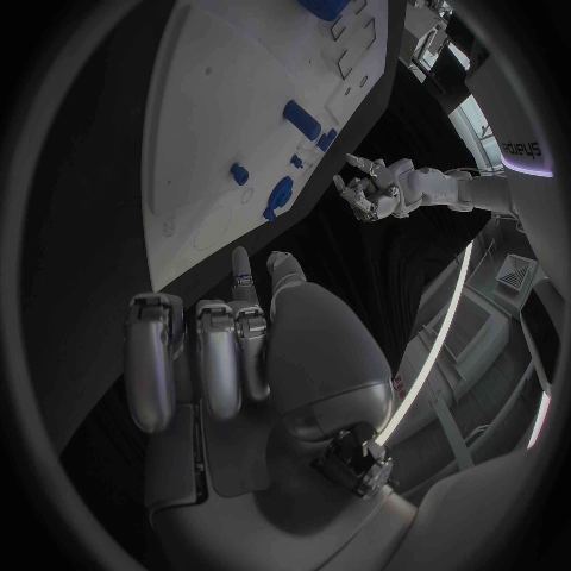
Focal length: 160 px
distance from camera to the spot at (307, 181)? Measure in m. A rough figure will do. The spot at (307, 181) sits about 0.41 m away.
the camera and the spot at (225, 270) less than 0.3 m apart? No.
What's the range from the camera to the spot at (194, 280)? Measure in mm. 258 mm or so.
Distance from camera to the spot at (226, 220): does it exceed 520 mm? No.
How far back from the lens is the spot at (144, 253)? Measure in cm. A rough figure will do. 13 cm, roughly.
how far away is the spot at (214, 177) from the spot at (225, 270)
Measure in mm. They're about 260 mm apart.
